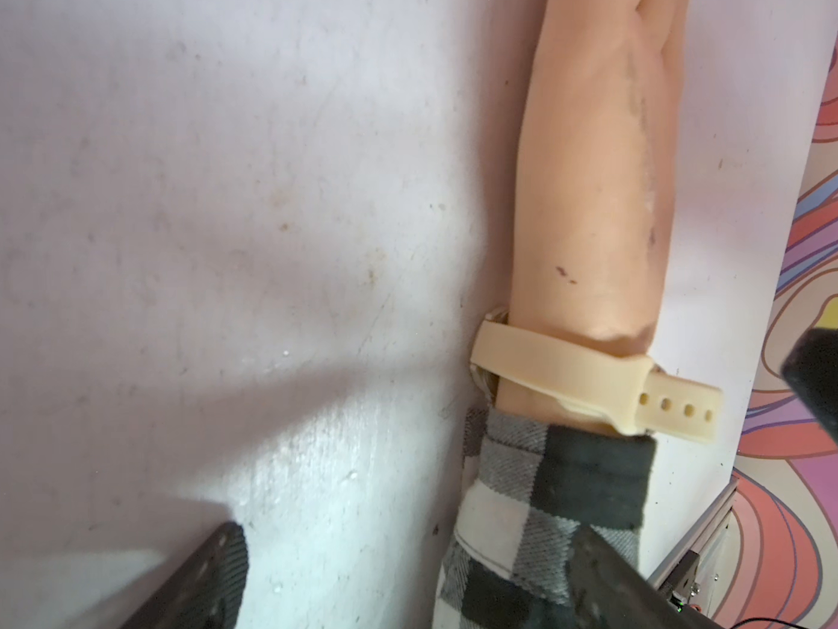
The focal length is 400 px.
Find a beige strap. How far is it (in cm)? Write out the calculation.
Pixel: (601, 385)
Edges: (470, 358), (718, 413)
Apparent size = √((718 − 470)² + (413 − 358)²) = 254 px
True size ≈ 7.5 cm
Depth = focal length × true size / apparent size = 400 × 7.5 / 254 = 11.8 cm
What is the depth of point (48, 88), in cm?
6.1
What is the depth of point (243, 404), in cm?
9.1
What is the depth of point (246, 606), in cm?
10.2
